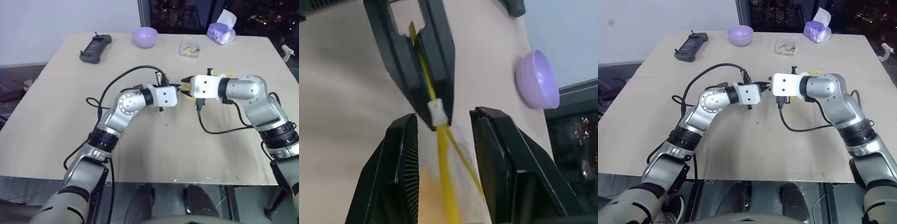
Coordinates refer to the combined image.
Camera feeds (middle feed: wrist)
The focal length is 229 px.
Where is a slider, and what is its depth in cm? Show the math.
Location: (437, 112)
Edges: (433, 100), (441, 125)
Size in the image = √((441 − 433)² + (125 − 100)²) = 26 px
True size ≈ 1.3 cm
Depth = focal length × true size / size in the image = 229 × 1.3 / 26 = 11.4 cm
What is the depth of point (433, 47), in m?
0.113
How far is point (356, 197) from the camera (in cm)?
6.1
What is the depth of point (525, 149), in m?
0.065
